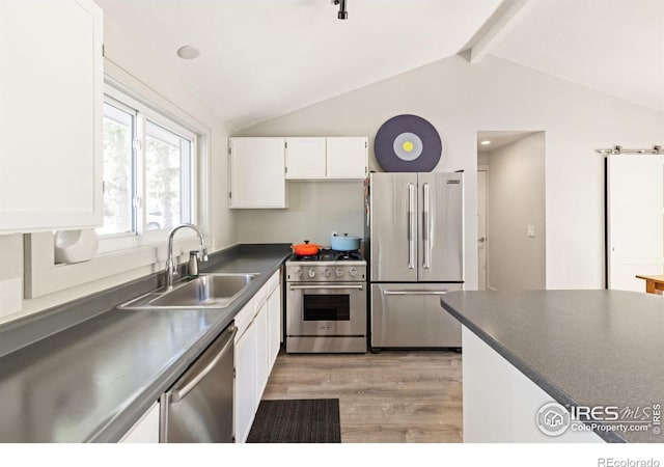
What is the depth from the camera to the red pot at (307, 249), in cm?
319.6
